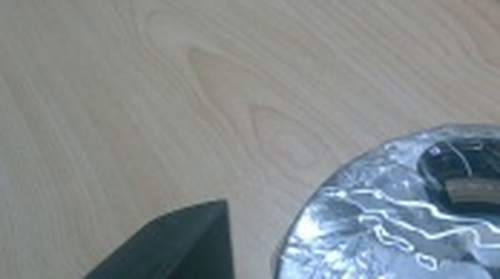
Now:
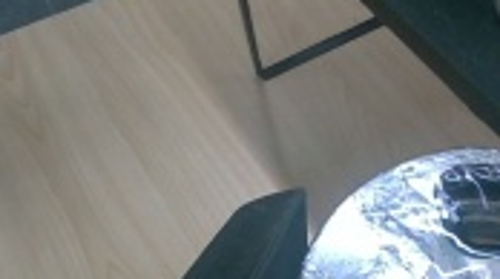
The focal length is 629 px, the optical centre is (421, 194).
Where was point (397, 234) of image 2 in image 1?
moved
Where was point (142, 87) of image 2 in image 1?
out of view
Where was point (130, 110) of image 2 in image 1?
out of view
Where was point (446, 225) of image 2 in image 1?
moved
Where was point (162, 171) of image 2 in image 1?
out of view
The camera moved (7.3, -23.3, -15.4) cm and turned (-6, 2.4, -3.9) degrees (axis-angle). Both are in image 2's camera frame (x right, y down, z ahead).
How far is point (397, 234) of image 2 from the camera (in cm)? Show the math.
In image 1: it moved, so can't triangulate
Depth ≈ 9.2 cm
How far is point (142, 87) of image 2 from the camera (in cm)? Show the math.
In image 1: out of view, so can't triangulate
Depth ≈ 61.7 cm
